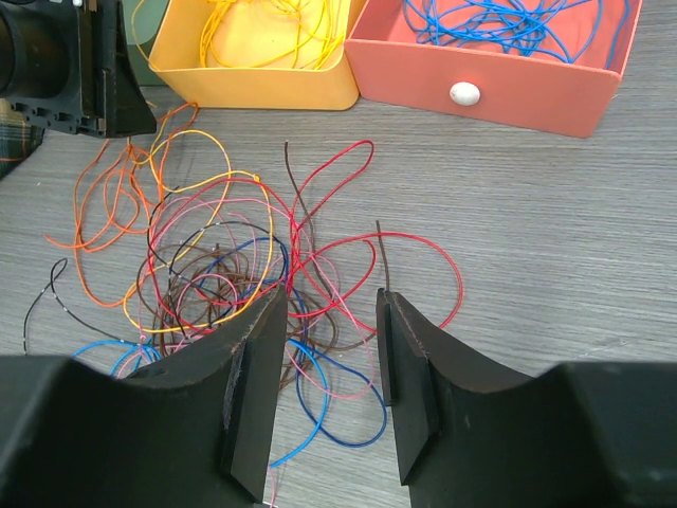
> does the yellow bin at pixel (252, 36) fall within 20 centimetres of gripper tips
no
